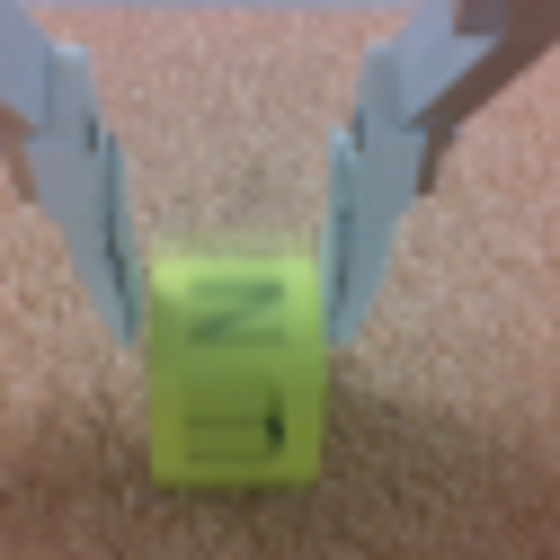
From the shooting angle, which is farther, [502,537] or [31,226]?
[31,226]

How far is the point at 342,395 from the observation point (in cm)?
21.9

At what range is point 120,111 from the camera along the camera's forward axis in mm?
308

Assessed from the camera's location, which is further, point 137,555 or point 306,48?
point 306,48

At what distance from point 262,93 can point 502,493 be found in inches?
6.71

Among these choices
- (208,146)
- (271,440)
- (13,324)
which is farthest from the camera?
(208,146)

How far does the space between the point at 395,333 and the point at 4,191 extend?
12.3 centimetres

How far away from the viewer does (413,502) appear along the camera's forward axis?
0.197 metres

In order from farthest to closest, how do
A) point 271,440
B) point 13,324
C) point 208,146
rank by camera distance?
point 208,146
point 13,324
point 271,440

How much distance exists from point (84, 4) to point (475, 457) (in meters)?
0.242

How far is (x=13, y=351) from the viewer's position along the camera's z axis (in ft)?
0.740

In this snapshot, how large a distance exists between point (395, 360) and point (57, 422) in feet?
0.267

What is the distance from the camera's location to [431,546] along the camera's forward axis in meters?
0.189

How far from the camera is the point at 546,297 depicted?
9.73 inches

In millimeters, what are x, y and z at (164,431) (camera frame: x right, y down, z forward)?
(-22, 30, 181)

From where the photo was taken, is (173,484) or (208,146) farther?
(208,146)

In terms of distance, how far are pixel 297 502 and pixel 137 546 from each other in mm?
34

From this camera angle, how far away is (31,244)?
256mm

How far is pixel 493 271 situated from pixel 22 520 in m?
0.138

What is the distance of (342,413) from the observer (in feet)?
0.706

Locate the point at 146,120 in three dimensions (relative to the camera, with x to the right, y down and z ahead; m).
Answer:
(-0.043, -0.052, 0.305)

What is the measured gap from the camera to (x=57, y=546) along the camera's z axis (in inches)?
7.32

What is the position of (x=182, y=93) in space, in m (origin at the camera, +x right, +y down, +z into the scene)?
(-0.033, -0.063, 0.318)
